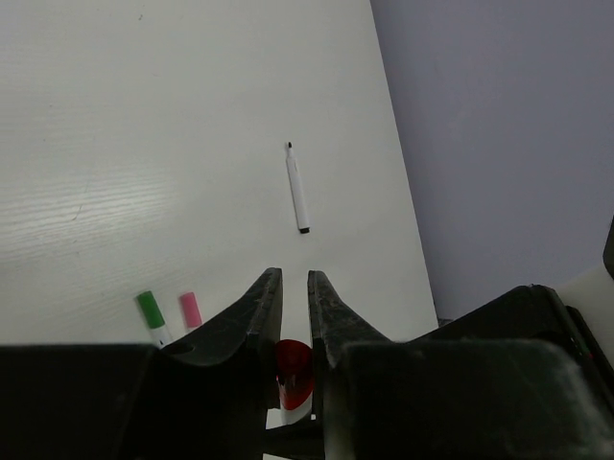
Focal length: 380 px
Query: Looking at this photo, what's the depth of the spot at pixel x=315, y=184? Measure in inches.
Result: 19.2
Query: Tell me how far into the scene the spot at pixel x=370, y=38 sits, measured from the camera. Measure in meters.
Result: 0.642
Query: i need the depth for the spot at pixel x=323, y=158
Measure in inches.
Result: 20.0
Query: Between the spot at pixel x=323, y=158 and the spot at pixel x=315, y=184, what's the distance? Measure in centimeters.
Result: 4.4
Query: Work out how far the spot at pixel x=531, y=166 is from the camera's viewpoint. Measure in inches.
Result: 23.8
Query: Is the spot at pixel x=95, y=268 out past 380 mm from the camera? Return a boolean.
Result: False
